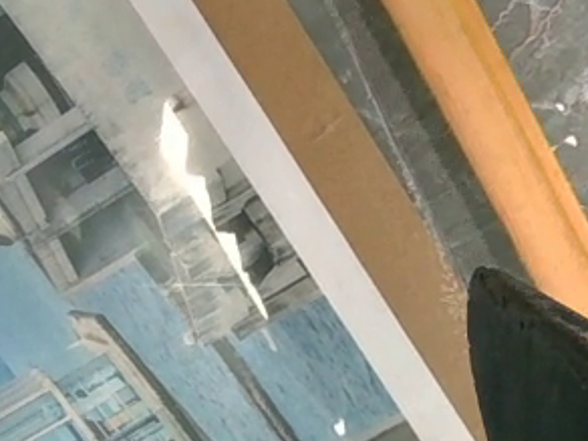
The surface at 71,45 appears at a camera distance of 236 mm.
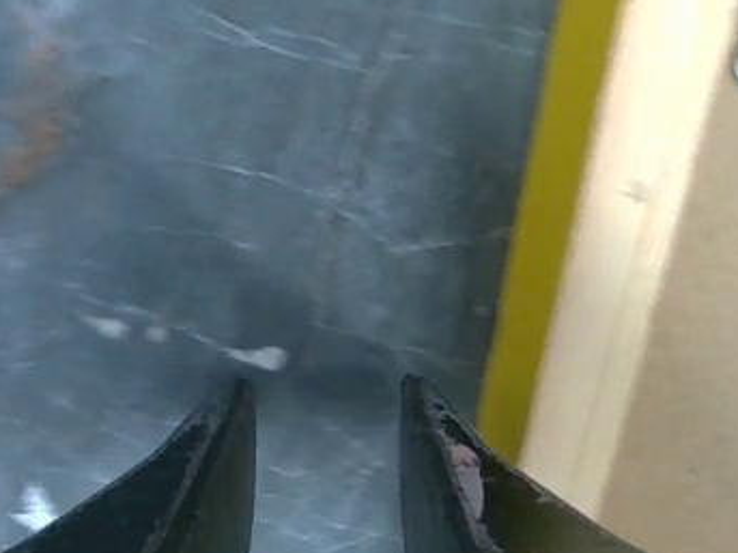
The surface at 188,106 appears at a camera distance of 129 mm.
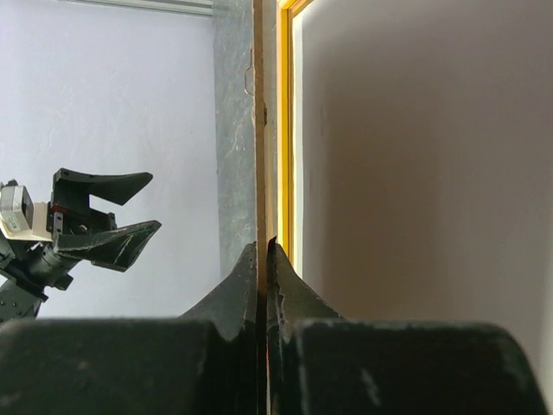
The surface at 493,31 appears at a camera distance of 194 mm.
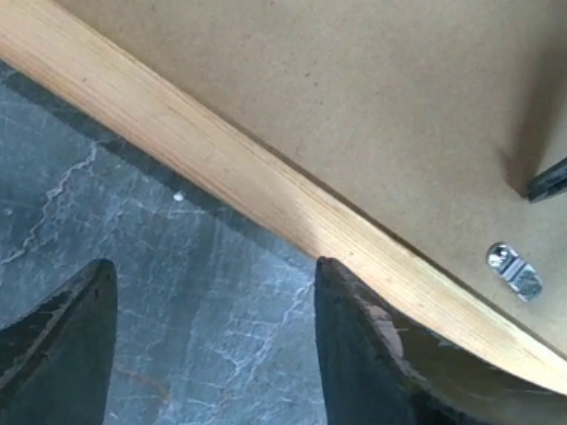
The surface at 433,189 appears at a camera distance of 173 mm.
